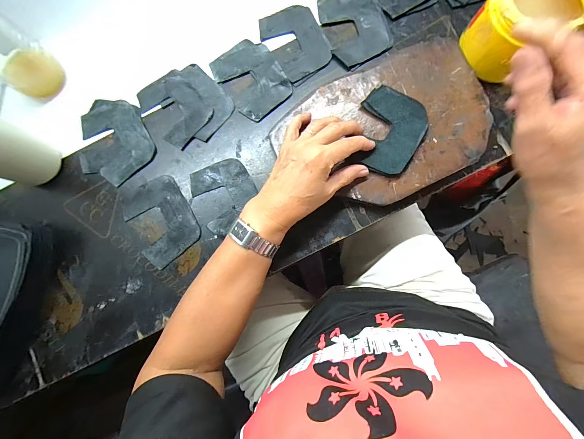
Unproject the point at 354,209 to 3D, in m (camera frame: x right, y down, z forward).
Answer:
(0.081, -0.014, 0.341)

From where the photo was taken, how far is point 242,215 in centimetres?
29.3

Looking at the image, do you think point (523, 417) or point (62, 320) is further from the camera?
point (62, 320)

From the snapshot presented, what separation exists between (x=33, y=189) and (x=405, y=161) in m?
0.488

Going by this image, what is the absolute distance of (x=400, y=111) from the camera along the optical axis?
1.055ft

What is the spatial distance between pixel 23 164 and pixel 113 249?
13.2 cm

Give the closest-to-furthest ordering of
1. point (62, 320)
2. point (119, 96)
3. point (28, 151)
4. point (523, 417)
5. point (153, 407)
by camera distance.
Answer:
point (523, 417), point (153, 407), point (28, 151), point (62, 320), point (119, 96)

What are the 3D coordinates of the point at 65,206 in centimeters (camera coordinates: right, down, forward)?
(-29.1, -1.7, 33.6)

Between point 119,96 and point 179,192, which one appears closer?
point 179,192

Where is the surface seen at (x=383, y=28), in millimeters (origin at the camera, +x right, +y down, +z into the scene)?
(126, -262, 359)

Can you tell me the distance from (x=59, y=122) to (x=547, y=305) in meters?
0.639

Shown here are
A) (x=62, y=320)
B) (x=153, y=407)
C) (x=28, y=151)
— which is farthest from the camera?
(x=62, y=320)

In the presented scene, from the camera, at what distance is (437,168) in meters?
0.321

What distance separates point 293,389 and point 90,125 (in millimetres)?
403

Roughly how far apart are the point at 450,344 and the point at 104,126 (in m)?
0.465

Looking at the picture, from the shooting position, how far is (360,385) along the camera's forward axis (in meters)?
0.203

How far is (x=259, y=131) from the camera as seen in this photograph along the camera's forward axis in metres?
0.354

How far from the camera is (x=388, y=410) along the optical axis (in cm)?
18.0

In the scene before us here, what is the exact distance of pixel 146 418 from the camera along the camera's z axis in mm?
231

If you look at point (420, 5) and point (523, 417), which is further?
point (420, 5)

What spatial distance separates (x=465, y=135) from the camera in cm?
32.4

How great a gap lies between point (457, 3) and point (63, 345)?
0.693 metres

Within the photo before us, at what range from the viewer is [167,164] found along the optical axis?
0.350m
